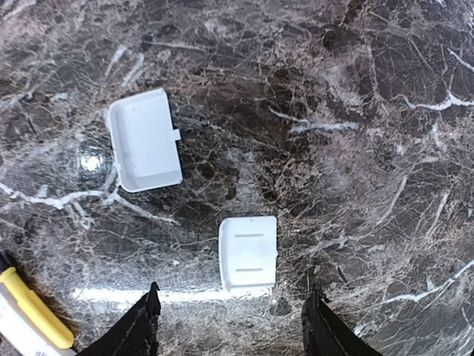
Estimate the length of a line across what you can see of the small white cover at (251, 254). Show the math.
Actual size ≈ 3.7 cm
Endpoints: (218, 255), (277, 254)
Size in the image = √((277 − 218)² + (255 − 254)²) = 59 px
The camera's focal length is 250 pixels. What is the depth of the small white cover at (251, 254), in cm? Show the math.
Depth = focal length × actual size / size in the image = 250 × 3.7 / 59 = 15.7 cm
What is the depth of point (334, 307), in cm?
16.1
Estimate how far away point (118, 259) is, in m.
0.154
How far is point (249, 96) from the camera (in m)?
0.147
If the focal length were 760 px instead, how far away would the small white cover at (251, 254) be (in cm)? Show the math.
Depth = focal length × actual size / size in the image = 760 × 3.7 / 59 = 47.7 cm
